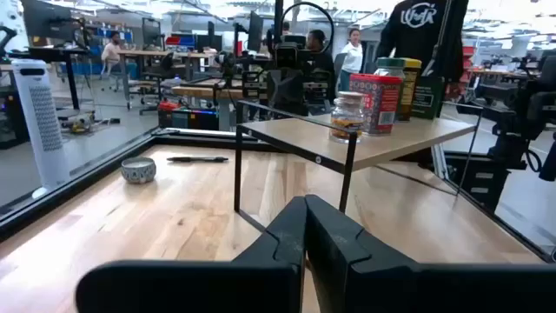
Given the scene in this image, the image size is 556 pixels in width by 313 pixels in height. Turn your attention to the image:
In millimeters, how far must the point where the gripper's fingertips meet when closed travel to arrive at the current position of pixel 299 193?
438

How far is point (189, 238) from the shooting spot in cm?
39.0

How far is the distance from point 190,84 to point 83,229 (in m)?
2.191

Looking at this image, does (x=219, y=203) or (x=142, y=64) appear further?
(x=142, y=64)

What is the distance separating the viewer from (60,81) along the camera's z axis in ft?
13.657

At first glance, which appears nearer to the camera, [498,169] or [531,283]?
[531,283]

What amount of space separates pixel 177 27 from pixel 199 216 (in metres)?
3.916

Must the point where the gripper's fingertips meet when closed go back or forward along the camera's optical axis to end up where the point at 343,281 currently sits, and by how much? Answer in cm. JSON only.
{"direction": "back", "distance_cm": 4.5}

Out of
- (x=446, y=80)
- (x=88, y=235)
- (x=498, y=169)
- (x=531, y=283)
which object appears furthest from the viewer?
(x=498, y=169)

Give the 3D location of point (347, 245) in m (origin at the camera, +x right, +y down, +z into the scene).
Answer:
(0.016, 0.020, 0.066)

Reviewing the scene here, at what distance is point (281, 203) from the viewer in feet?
1.649

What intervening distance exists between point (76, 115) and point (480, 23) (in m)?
5.404

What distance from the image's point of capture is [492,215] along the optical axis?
1.642 ft

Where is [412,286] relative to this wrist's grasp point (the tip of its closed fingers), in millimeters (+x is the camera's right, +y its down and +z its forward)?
(7, -2, -73)

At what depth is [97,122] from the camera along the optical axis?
4.166 m

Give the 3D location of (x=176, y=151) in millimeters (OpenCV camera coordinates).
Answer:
(-267, -19, 727)

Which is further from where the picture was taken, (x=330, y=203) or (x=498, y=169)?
(x=498, y=169)

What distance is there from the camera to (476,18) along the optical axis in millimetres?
3190

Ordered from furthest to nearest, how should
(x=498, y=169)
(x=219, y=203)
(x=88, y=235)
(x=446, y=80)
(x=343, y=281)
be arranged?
(x=498, y=169)
(x=446, y=80)
(x=219, y=203)
(x=88, y=235)
(x=343, y=281)

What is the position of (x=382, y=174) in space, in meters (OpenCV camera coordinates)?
(0.241, 0.036, 0.659)

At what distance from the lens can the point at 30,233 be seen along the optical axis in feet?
1.244

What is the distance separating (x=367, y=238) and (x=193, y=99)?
292.8 cm

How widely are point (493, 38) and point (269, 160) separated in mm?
3784

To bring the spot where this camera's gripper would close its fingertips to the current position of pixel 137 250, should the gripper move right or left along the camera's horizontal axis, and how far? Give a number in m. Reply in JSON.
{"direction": "left", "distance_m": 0.194}

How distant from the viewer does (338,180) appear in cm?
61.0

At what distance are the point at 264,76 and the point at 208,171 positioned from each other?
243 mm

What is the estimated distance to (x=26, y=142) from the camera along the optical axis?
126.08 inches
